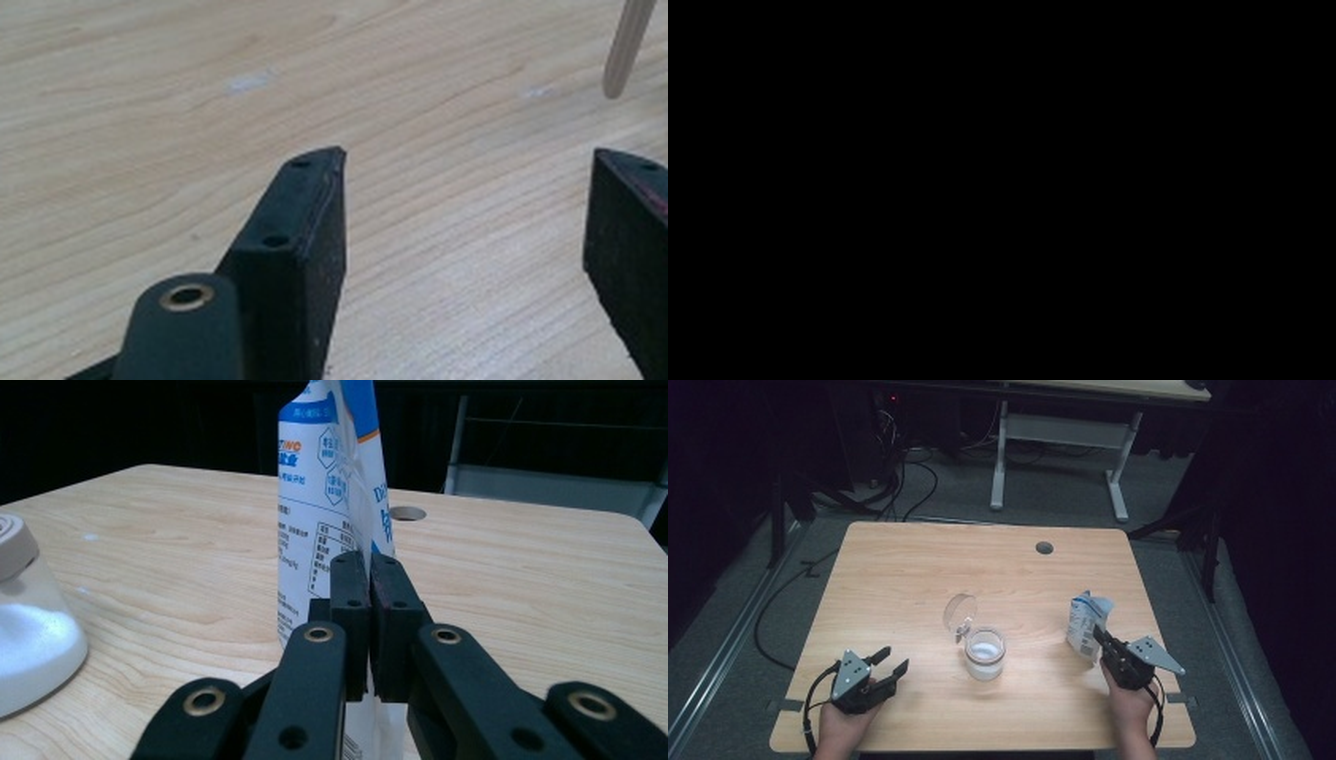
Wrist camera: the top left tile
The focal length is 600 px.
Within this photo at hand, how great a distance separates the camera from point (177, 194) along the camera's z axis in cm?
21.5

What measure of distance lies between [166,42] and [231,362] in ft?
0.866

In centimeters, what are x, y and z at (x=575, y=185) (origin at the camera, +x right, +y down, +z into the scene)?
(8.5, -0.1, 20.0)

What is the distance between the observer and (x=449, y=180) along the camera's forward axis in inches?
8.21

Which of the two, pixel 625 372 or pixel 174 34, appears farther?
pixel 174 34

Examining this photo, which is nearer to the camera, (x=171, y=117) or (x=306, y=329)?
(x=306, y=329)

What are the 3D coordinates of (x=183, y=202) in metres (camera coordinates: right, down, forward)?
(-0.051, 0.004, 0.212)

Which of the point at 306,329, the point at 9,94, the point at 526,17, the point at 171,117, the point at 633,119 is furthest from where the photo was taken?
the point at 526,17

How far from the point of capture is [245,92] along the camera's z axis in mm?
262

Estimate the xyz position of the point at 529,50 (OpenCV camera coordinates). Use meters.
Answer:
(0.092, -0.066, 0.269)

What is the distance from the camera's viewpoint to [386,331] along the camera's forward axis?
0.165m

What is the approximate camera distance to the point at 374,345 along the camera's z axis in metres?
0.162

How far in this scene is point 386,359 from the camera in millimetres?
158

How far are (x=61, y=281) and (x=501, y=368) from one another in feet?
0.430

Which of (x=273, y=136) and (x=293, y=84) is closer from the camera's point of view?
(x=273, y=136)

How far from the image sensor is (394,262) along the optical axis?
0.598 ft

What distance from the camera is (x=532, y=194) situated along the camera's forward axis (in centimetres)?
19.9

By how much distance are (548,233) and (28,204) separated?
0.577 feet

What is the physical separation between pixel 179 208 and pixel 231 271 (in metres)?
0.140

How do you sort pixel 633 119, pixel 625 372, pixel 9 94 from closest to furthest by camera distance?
1. pixel 625 372
2. pixel 633 119
3. pixel 9 94

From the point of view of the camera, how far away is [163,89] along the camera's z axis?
26.7cm

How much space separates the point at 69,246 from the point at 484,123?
0.502ft

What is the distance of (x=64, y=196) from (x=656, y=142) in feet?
0.710
